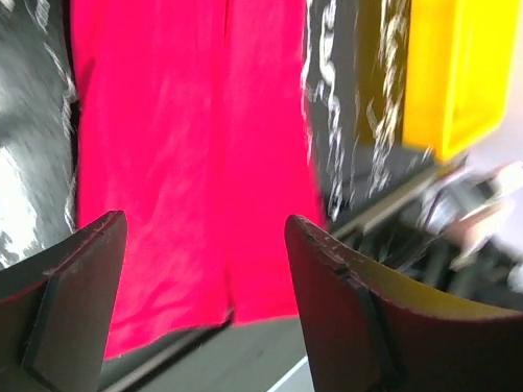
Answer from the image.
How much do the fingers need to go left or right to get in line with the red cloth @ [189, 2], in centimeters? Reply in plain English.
Laterally, the red cloth lies away from the gripper tips by 1.4 cm left.
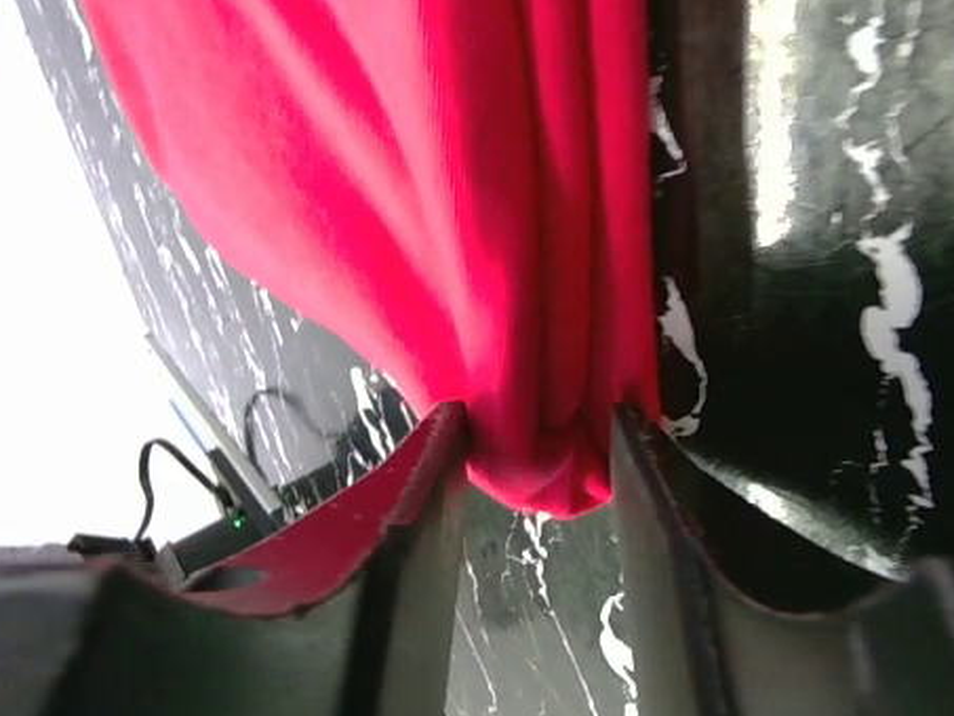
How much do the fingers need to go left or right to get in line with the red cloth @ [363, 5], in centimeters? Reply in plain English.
Laterally, the red cloth lies away from the gripper tips by 2.7 cm left.
